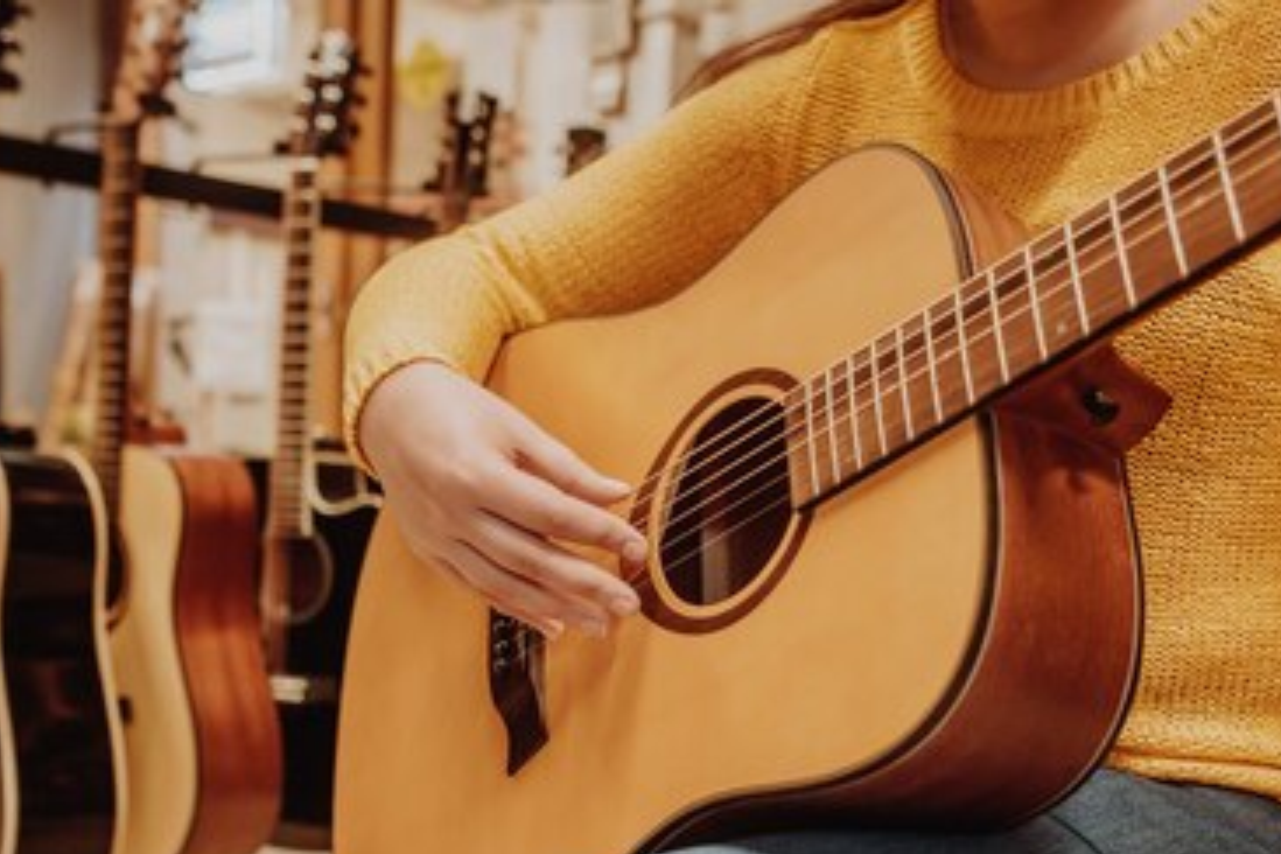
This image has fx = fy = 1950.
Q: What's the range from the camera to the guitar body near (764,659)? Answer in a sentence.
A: The depth of the guitar body near (764,659) is 98.8 centimetres.
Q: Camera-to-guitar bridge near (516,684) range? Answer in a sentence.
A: The range from the camera to the guitar bridge near (516,684) is 116.8 centimetres.
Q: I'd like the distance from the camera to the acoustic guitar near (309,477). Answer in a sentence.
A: The picture puts the acoustic guitar near (309,477) at a depth of 244.4 centimetres.
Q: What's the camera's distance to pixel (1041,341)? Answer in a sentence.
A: Along the camera's viewing axis, pixel (1041,341) is 89.2 centimetres out.
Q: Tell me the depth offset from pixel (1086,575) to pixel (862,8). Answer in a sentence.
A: The depth gap between pixel (1086,575) and the farther pixel (862,8) is 33.4 centimetres.
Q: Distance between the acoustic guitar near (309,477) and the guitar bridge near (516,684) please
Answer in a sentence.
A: The direct distance between the acoustic guitar near (309,477) and the guitar bridge near (516,684) works out to 138.3 centimetres.
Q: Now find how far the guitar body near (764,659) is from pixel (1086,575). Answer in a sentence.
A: Taking depth into account, pixel (1086,575) and the guitar body near (764,659) are 17.2 centimetres apart.
